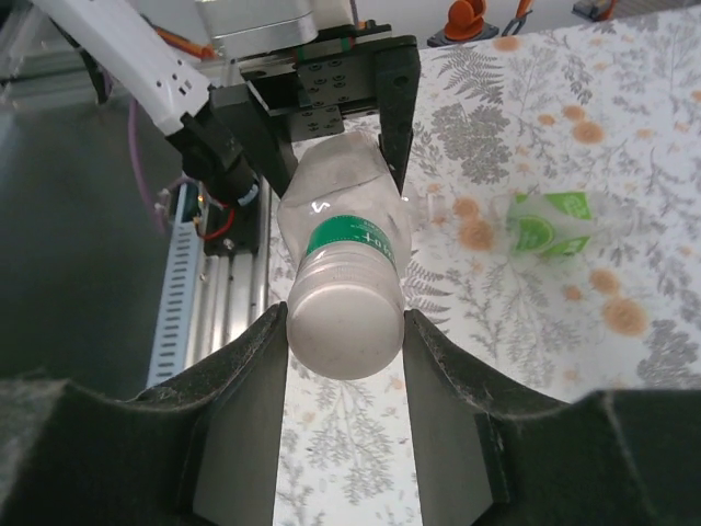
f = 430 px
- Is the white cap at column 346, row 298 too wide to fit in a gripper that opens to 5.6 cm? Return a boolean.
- False
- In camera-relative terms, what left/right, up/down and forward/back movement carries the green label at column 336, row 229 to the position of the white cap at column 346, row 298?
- 0.5 cm right; 2.5 cm down; 4.0 cm back
